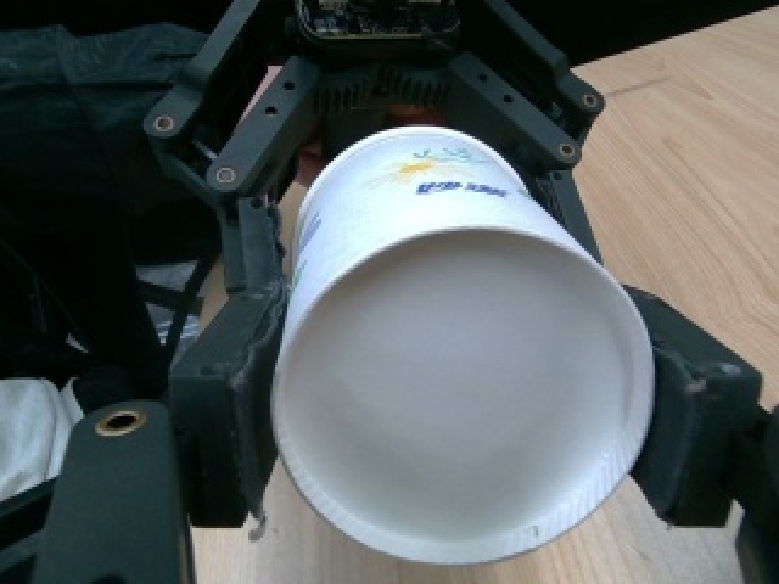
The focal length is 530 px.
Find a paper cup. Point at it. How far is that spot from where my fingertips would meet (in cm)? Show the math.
Where the fingertips would meet: pixel (437, 322), depth ≈ 11.2 cm
Paper cup: pixel (463, 395), depth ≈ 7.7 cm
Ahead = object depth - fingertip depth = 7.7 - 11.2 = -3.5 cm
Right of the fingertips ≈ 0.1 cm
Down from the fingertips ≈ 0.8 cm
Distance = √(ahead² + right² + down²) = √((-3.5)² + 0.1² + 0.8²) = 3.6 cm
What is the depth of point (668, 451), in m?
0.075
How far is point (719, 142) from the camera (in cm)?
36.1
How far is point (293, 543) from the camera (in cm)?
23.0
